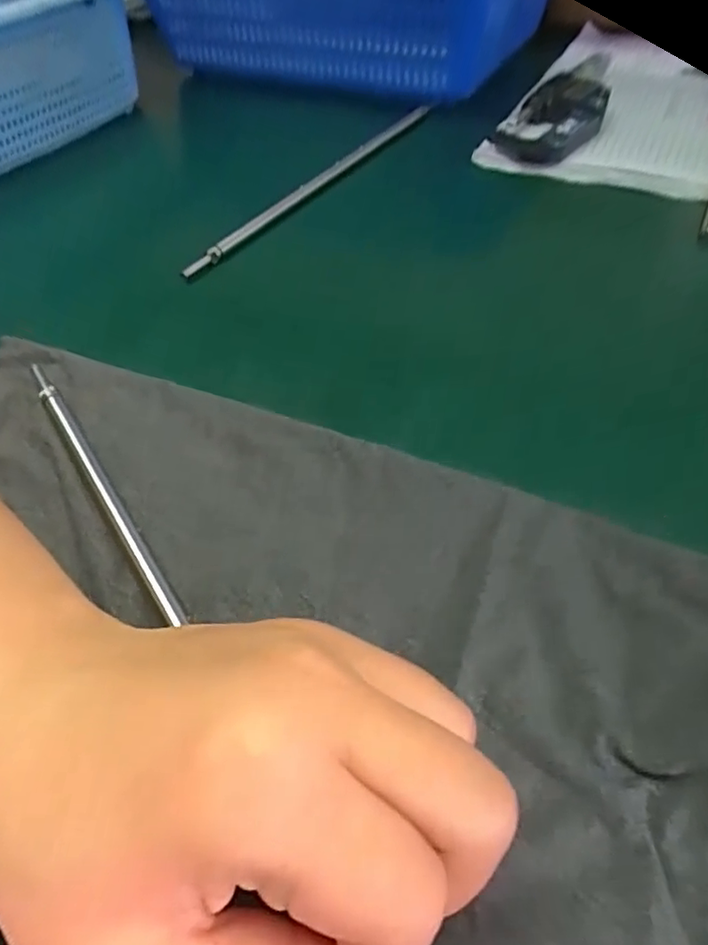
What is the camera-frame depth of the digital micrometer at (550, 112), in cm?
40.7
